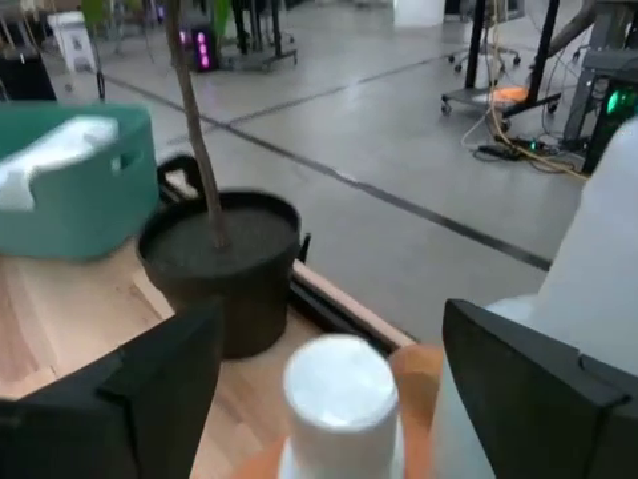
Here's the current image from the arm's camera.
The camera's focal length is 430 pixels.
With respect to the fingers, the bottle at 626,304 is located on the right.
The left/right displacement of the black pot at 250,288 relative to the tool tip is 4 cm to the left.
In the end effector's frame, the bottle at 626,304's up/down displacement from the approach line is 1 cm up.
